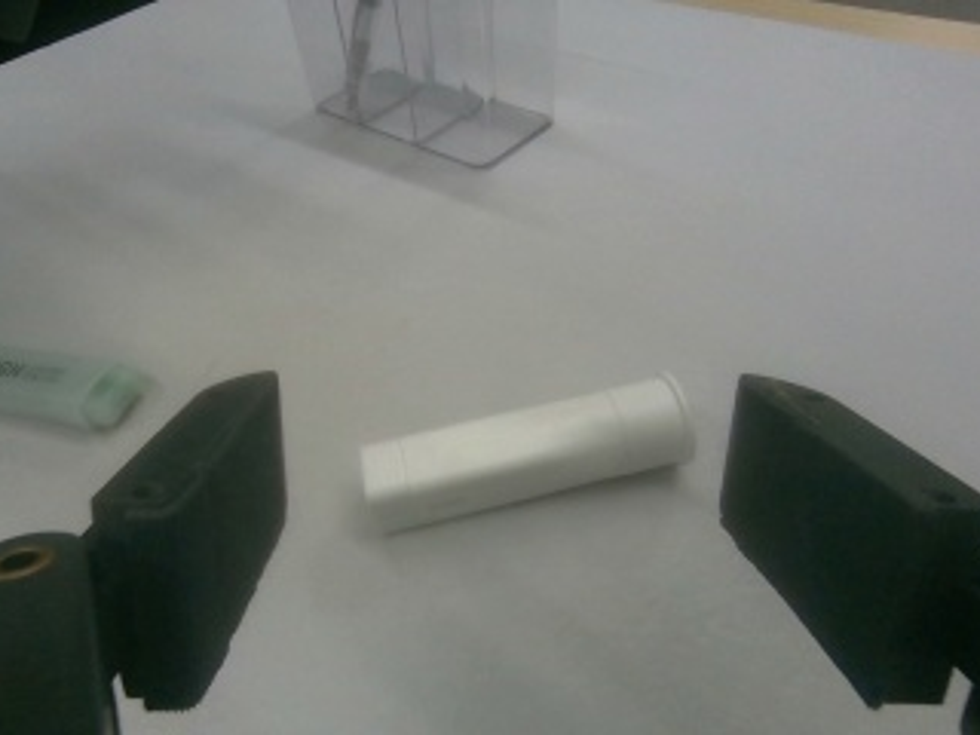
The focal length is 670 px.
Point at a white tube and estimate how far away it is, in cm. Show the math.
Position in the image: (528, 451)
Endpoints: (362, 493), (687, 415)
Span in pixels = √((687 - 362)² + (493 - 415)²) = 334 px
Physical span ≈ 8.8 cm
Distance = focal length × physical span / span in pixels = 670 × 8.8 / 334 = 17.7 cm
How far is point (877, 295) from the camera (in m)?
0.231
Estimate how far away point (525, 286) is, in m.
0.253
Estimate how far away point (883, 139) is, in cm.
29.5
